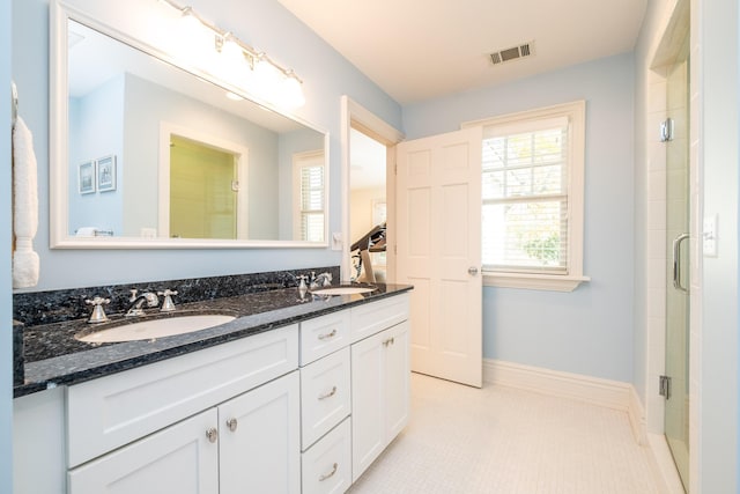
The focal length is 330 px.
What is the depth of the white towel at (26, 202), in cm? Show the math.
Edge pixels: (26, 124), (26, 288)
Physical size ~ 28.4 cm
Size in pixels = 288 - 124 = 164 px
Depth = focal length * physical size / size in pixels = 330 * 28.4 / 164 = 57.1 cm
